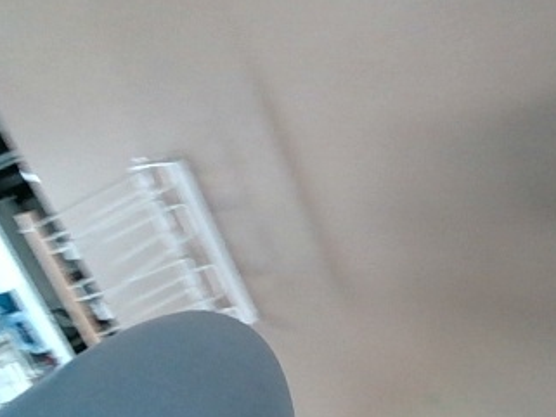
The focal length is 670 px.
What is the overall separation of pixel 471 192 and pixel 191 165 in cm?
43.3

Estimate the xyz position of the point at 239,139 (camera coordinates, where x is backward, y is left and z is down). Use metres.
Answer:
(-0.696, 0.037, -0.069)

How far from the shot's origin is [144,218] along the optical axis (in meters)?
1.027

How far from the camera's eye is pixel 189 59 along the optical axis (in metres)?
0.700

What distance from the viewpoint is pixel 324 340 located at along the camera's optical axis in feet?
2.475

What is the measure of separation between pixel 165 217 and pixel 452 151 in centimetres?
58.4

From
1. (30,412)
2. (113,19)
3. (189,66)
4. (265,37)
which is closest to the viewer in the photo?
(30,412)

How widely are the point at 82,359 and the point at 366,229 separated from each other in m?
0.455

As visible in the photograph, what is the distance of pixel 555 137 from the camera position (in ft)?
1.261

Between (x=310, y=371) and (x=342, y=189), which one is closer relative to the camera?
(x=342, y=189)

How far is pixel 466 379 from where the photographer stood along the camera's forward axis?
1.858ft

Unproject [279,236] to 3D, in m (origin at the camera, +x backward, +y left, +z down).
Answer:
(-0.725, -0.003, 0.030)

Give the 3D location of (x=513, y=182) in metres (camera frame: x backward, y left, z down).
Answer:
(-0.426, -0.153, -0.017)

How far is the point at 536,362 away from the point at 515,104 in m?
0.205

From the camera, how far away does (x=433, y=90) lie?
44.7 centimetres

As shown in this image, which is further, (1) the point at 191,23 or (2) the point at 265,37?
(1) the point at 191,23

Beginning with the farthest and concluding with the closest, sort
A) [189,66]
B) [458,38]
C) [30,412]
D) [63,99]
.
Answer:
[63,99] → [189,66] → [458,38] → [30,412]

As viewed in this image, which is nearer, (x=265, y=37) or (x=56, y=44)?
(x=265, y=37)

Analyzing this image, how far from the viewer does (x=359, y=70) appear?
0.499 m

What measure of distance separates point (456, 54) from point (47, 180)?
1154mm

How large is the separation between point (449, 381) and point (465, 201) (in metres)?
0.204

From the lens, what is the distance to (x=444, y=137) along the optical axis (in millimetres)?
457

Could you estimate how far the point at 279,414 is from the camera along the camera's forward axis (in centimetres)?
15.9
